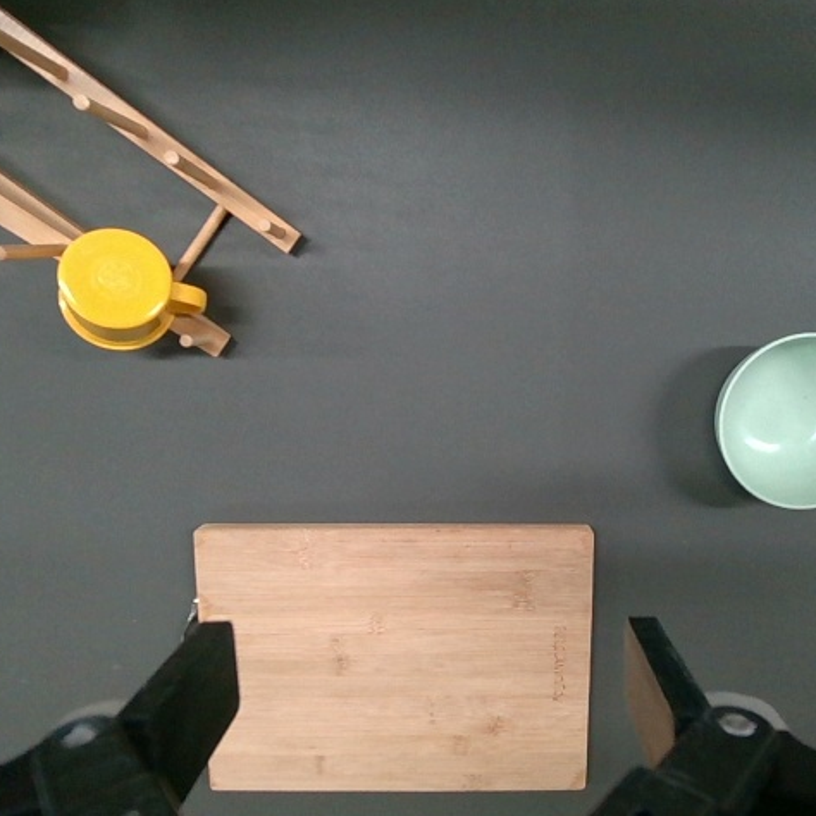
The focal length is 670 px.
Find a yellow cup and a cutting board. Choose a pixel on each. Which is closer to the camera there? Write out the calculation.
Yellow cup: pixel (119, 298), depth ≈ 43.3 cm
Cutting board: pixel (414, 656), depth ≈ 56.6 cm
Comparison: 43.3 < 56.6
Closer to the camera: yellow cup
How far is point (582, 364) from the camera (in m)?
0.55
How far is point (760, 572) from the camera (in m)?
0.57
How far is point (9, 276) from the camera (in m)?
0.53
